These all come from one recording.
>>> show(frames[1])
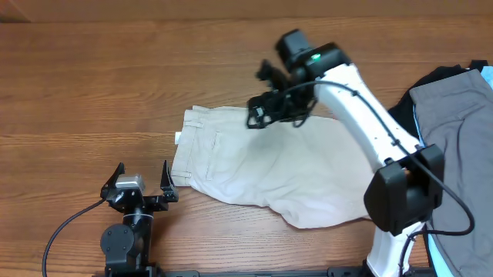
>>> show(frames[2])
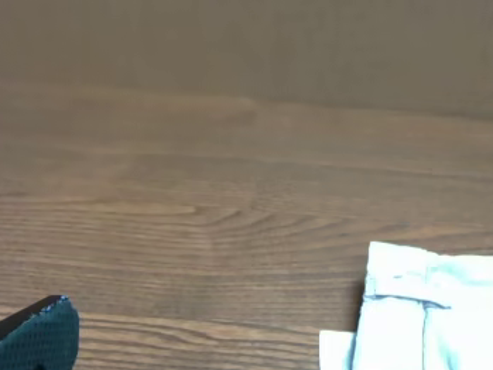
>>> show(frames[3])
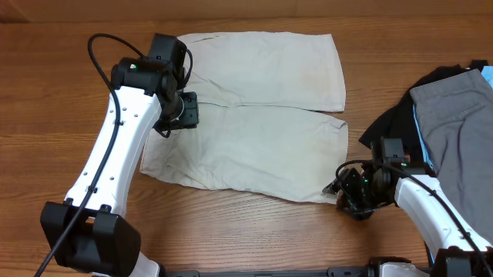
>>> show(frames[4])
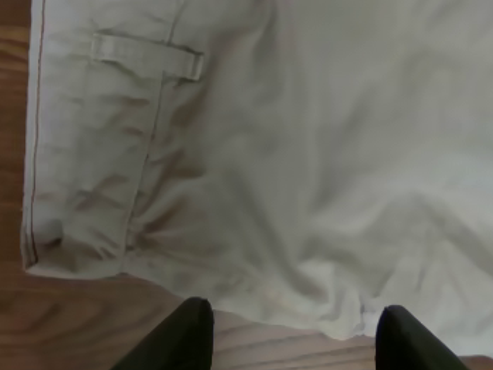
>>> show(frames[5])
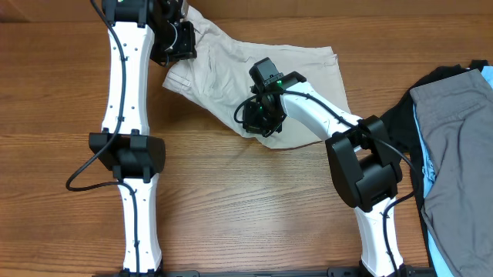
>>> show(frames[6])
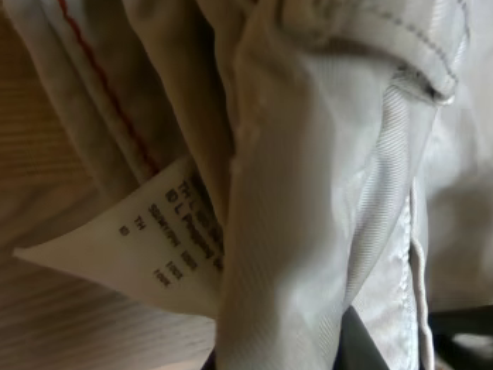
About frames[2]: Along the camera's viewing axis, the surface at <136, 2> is 562 mm out.
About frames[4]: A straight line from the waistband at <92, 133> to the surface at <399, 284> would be 186 mm long.
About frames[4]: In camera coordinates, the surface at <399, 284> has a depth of 250 mm.
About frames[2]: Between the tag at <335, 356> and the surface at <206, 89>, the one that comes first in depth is the tag at <335, 356>.
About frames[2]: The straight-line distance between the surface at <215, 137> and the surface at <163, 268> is 211 mm.
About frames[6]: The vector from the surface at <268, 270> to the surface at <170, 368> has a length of 248 mm.
